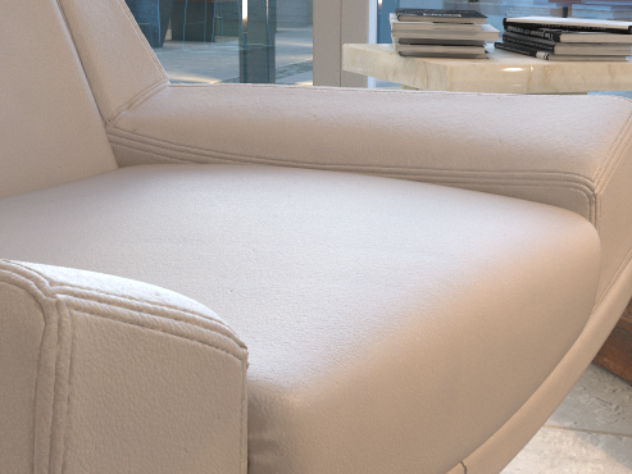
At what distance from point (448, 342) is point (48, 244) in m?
0.38

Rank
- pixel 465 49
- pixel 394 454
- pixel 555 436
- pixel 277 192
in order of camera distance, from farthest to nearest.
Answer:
pixel 465 49 > pixel 555 436 > pixel 277 192 > pixel 394 454

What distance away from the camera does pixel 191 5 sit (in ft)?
11.8

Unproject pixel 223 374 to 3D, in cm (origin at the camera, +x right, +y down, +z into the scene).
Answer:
(-6, 9, 70)

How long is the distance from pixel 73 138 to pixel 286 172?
27cm

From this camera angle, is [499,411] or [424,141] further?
[424,141]

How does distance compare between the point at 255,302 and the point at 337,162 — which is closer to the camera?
the point at 255,302

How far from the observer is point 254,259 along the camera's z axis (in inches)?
39.0

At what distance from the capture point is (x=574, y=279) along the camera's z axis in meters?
1.14

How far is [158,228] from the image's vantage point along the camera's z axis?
3.58ft

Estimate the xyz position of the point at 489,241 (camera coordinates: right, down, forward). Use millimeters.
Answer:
(168, 4, 1079)

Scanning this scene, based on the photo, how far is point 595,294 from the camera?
3.97 ft

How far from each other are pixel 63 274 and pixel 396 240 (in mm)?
481

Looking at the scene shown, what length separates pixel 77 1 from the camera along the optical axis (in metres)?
1.48

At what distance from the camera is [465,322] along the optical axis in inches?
37.5

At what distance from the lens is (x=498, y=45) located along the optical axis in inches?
100

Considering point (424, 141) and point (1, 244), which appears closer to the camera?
point (1, 244)

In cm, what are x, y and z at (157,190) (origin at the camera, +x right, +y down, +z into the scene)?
(-18, -5, 129)

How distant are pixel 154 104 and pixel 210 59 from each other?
216 cm

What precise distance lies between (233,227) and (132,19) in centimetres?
56

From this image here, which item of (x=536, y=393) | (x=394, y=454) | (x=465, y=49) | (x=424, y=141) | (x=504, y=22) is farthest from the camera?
(x=504, y=22)

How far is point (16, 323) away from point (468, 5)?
291 centimetres

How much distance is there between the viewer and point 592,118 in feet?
4.28
